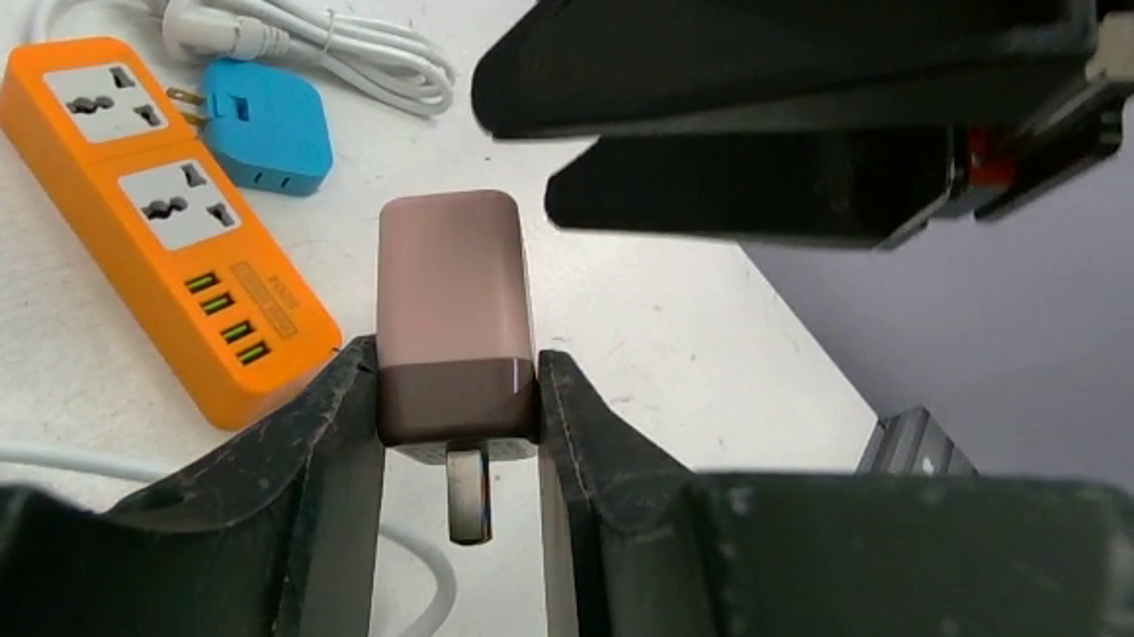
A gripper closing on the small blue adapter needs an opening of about 0.057 m.
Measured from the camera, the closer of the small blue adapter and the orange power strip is the orange power strip.
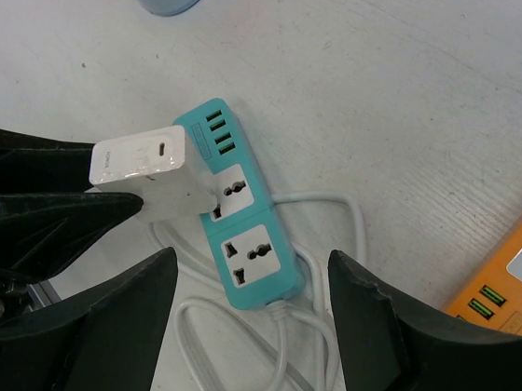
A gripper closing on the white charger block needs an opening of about 0.062 m.
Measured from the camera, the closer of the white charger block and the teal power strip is the white charger block.
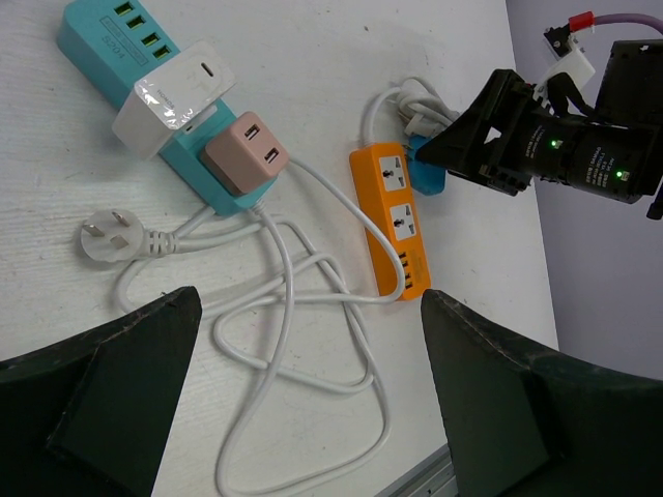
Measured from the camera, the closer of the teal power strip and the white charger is the white charger.
